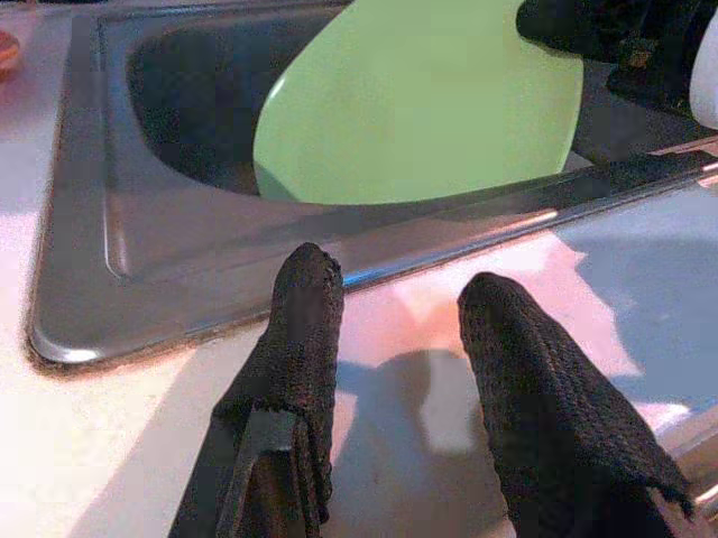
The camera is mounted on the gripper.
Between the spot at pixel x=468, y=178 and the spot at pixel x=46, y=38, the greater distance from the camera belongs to the spot at pixel x=46, y=38.
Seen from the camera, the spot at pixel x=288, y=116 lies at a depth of 33 cm.
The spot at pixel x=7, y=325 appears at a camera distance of 13 cm.
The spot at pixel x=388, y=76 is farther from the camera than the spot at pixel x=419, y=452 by 17 cm.
